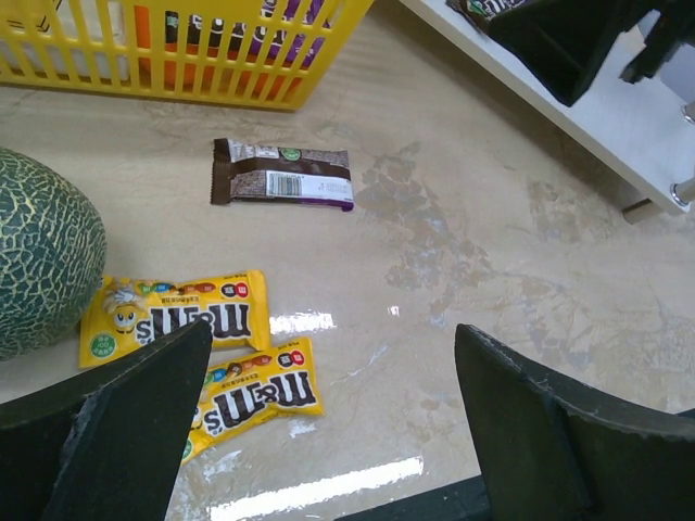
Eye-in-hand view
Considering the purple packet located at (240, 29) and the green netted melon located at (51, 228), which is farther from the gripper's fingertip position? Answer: The purple packet.
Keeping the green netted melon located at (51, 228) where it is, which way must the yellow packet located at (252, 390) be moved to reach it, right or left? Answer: Left.
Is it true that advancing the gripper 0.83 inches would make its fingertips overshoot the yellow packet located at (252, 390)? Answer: No.
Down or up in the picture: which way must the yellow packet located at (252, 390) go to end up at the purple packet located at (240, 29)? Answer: Up.
